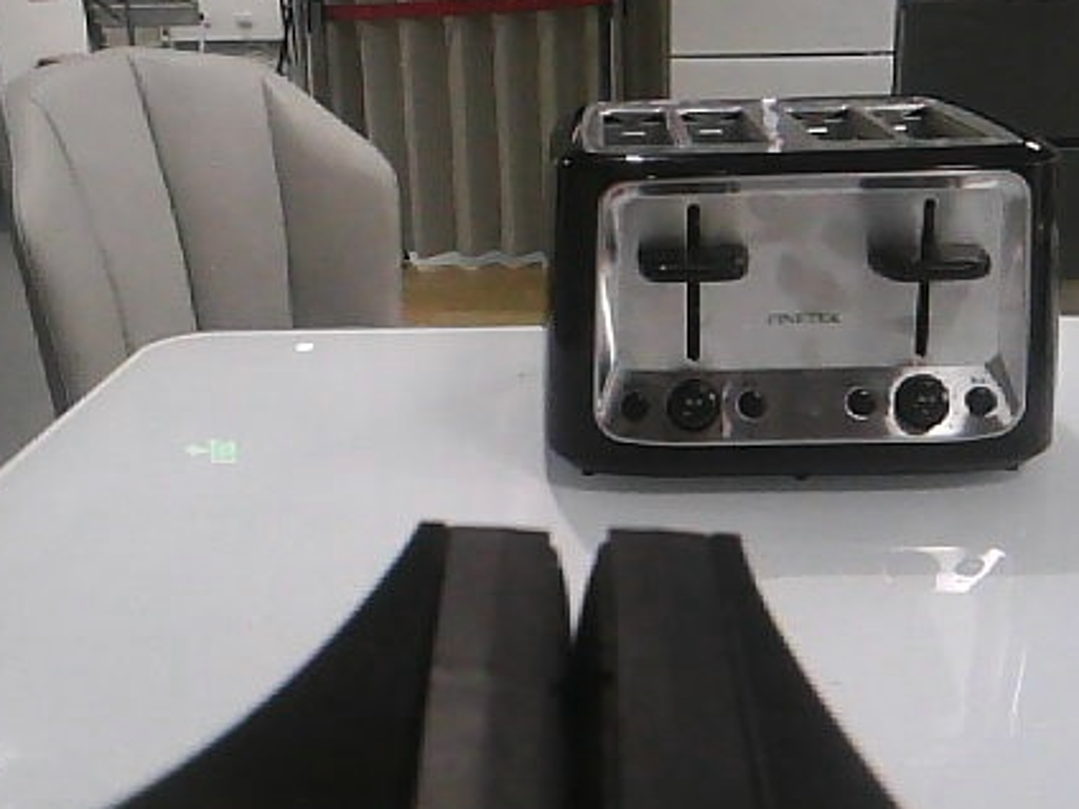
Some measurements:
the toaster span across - 25.1 cm
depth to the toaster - 62.2 cm
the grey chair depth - 162.0 cm
